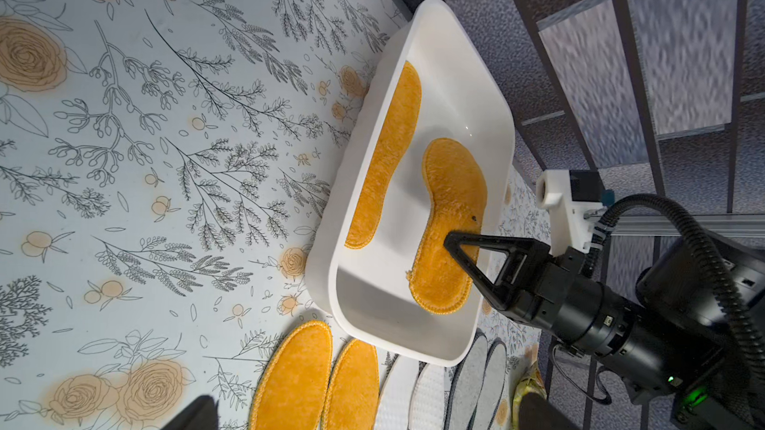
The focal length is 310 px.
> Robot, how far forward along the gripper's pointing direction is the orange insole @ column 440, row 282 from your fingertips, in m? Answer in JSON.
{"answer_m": 0.203}
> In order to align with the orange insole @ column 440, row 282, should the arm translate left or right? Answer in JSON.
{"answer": "right"}
